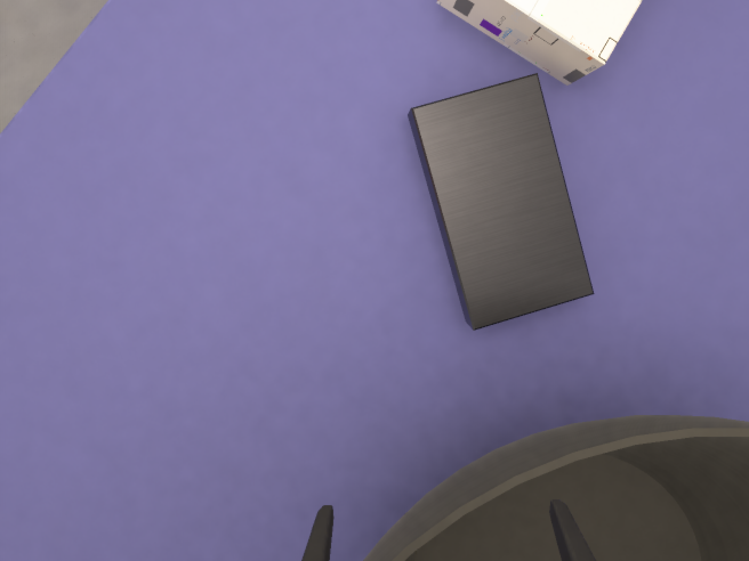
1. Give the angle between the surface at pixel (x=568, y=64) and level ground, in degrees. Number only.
90
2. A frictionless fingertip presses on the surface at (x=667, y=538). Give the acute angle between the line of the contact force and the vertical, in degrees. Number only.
0
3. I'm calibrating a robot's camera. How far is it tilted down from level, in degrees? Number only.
83
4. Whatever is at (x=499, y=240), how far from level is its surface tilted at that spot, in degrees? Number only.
0
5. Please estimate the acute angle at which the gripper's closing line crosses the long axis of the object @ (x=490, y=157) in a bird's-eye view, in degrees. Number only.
75
